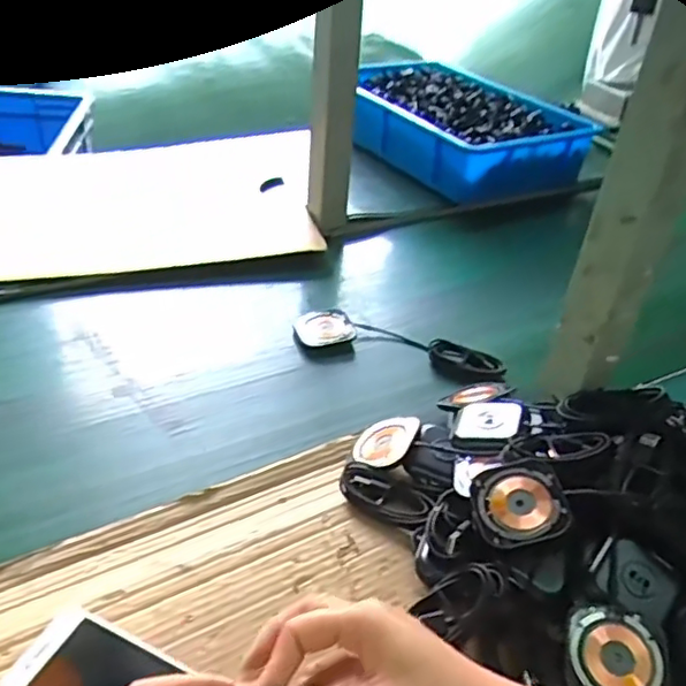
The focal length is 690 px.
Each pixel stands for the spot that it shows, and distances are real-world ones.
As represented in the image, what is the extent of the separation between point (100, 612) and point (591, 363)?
1.301 ft

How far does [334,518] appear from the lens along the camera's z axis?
1.731 ft

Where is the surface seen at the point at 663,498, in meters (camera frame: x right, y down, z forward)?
(0.221, 0.108, 0.476)

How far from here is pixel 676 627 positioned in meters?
0.437

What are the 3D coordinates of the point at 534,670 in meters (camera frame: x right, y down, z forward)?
(0.120, 0.205, 0.433)

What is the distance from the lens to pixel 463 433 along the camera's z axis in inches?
21.57

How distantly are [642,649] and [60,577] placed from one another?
0.378 meters

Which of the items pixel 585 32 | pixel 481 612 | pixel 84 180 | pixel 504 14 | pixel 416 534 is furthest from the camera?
pixel 504 14

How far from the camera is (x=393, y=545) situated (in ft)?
1.672

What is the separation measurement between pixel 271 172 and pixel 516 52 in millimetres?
1430

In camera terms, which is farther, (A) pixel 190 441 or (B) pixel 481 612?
(A) pixel 190 441

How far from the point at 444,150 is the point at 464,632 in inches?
28.12

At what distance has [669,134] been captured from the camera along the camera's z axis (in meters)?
0.422

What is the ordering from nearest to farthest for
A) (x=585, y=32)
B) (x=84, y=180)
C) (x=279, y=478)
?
(x=279, y=478)
(x=84, y=180)
(x=585, y=32)

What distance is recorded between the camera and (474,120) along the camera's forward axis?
43.64 inches

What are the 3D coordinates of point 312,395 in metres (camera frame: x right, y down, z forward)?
(-0.030, 0.051, 0.668)

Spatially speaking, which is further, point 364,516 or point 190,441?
point 190,441

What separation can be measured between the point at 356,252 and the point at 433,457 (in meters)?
0.485

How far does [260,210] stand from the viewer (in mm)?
936

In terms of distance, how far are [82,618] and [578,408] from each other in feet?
1.304

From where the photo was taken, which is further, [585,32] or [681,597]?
[585,32]

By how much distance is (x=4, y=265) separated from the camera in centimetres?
77.3

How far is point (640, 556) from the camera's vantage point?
0.467m
